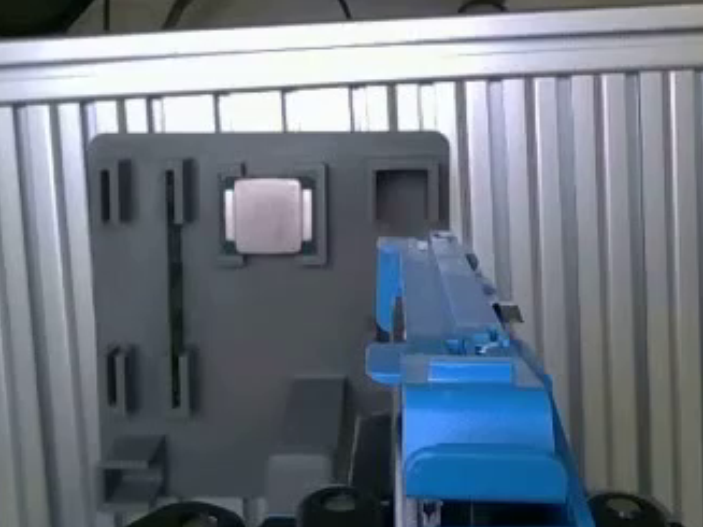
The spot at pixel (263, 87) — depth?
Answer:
0.482 metres
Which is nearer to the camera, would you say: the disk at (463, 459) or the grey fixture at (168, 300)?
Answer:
the disk
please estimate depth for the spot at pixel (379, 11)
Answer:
1.196 metres
